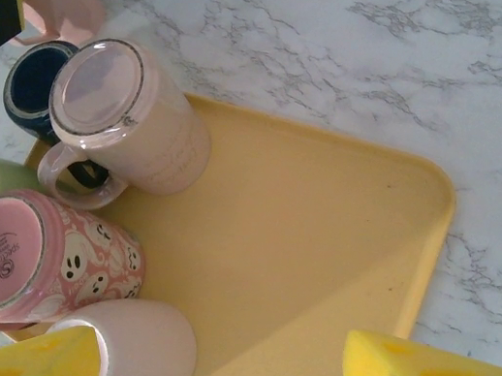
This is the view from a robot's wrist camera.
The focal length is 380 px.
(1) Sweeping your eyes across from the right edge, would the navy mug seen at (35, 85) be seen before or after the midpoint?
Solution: After.
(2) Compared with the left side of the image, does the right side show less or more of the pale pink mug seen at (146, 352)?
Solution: Less.
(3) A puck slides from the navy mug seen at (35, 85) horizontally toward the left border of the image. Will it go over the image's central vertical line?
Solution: No.
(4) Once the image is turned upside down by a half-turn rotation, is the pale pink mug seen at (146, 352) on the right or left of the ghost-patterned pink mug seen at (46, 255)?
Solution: Left.
